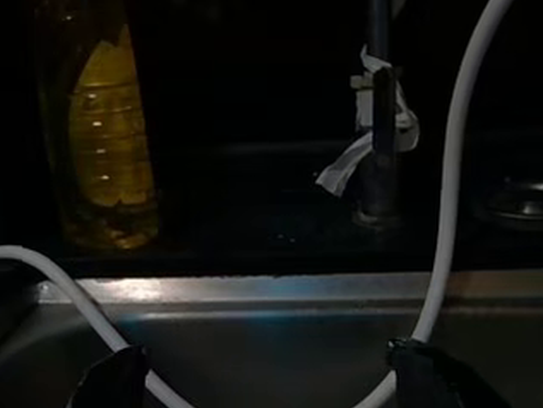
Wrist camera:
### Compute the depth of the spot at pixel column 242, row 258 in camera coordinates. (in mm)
Roughly 498 millimeters.

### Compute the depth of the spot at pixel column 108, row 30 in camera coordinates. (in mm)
Roughly 483 millimeters.

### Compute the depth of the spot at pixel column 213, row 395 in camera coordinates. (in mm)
Roughly 497 millimeters.

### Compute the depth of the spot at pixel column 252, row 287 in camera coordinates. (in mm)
Roughly 486 millimeters.

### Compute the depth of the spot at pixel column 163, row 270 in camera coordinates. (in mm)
Roughly 501 millimeters.

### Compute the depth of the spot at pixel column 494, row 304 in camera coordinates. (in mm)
Roughly 457 millimeters.

